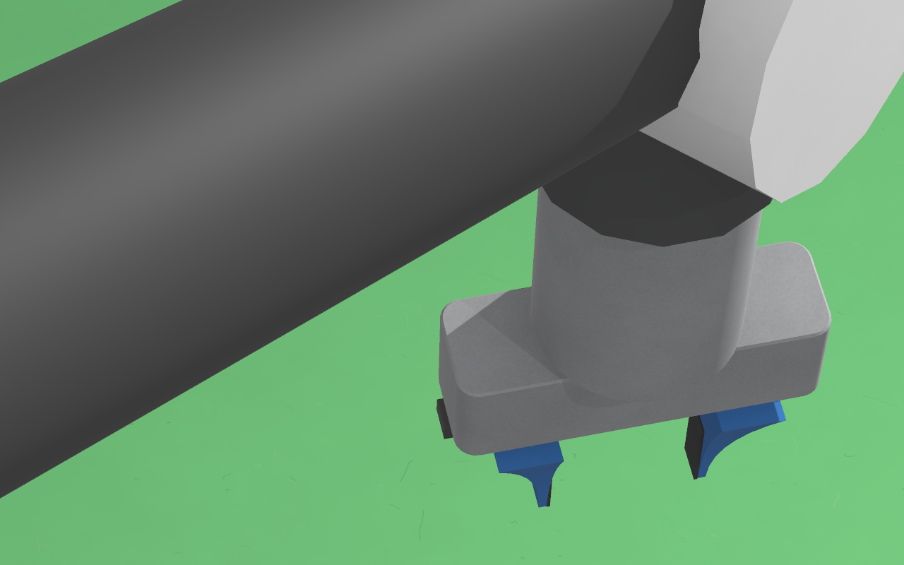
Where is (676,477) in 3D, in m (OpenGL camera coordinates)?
(0.148, -0.129, -2.274)

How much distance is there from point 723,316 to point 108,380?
28.0cm

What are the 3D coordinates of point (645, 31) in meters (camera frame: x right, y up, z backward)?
(0.037, 0.048, -0.663)

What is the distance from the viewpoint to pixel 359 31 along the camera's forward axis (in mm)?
611

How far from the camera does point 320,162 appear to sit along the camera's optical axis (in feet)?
1.95

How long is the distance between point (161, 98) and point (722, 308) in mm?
259

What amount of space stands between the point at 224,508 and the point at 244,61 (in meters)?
1.68

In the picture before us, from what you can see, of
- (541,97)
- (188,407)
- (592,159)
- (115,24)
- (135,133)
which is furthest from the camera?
(115,24)

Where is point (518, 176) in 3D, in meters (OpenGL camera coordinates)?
(0.012, 0.020, -0.644)

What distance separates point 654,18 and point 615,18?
12 mm

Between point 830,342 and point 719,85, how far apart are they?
1.69 m

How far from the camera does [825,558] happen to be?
2.23m

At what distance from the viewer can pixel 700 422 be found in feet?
2.93

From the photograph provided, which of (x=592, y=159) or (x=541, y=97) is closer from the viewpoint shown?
(x=541, y=97)

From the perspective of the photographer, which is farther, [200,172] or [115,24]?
[115,24]

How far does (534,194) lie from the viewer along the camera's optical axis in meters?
2.45

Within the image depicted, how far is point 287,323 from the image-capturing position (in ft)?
1.97

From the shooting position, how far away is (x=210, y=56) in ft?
1.94

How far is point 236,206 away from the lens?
57.7 centimetres

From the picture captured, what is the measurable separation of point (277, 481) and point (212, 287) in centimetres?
170.4

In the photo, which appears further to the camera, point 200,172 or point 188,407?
point 188,407

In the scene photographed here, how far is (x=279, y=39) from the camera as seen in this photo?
600mm

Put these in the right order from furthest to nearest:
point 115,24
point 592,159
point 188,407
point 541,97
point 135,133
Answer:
point 115,24, point 188,407, point 592,159, point 541,97, point 135,133
